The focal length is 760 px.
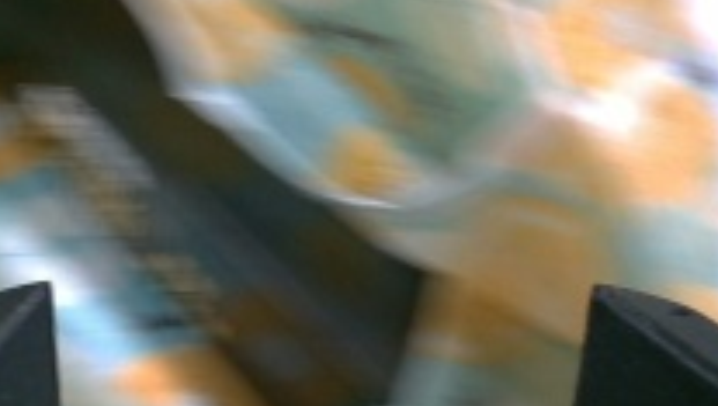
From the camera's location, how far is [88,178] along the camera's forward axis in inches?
8.50

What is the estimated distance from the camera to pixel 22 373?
8.2 centimetres

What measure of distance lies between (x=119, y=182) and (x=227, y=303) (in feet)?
0.161

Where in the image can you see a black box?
(213,244)

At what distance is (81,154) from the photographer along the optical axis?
0.218m

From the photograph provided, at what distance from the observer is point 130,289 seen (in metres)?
0.205

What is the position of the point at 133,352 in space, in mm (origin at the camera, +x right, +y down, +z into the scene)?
(-61, 40, 194)

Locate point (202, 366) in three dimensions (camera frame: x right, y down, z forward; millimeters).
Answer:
(-43, 44, 198)

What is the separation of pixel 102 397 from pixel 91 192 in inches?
2.53

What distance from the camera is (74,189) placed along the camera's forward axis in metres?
0.216

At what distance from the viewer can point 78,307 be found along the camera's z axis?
0.197 m

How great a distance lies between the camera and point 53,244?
0.206 metres

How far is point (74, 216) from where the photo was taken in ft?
0.700
